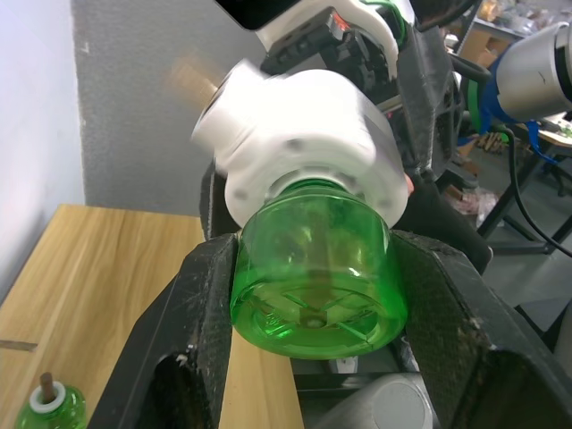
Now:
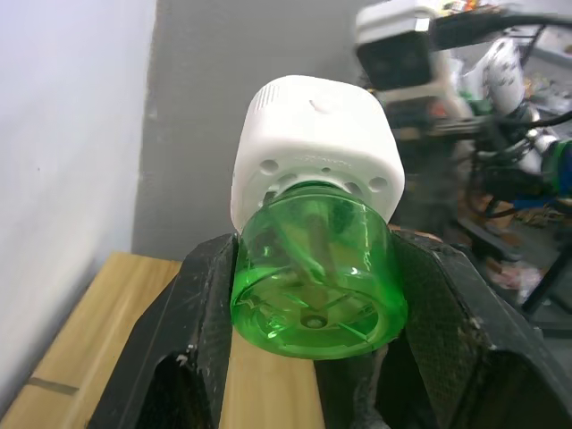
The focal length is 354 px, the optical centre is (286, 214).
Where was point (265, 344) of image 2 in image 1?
on the gripper
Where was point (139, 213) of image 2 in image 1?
[88, 162]
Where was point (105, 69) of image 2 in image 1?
out of view
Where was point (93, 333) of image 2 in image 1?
[47, 289]
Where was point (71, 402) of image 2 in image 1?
[30, 358]
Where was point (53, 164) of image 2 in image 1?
out of view
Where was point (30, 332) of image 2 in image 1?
out of view
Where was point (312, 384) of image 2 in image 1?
hidden
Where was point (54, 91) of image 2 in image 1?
out of view
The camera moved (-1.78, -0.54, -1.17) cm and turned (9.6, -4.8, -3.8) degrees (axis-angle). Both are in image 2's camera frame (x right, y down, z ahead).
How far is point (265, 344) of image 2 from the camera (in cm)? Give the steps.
In image 1: it moves with the camera, so can't triangulate
Depth ~ 9.6 cm
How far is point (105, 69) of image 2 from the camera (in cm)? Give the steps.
In image 1: out of view, so can't triangulate
Depth ~ 42.2 cm
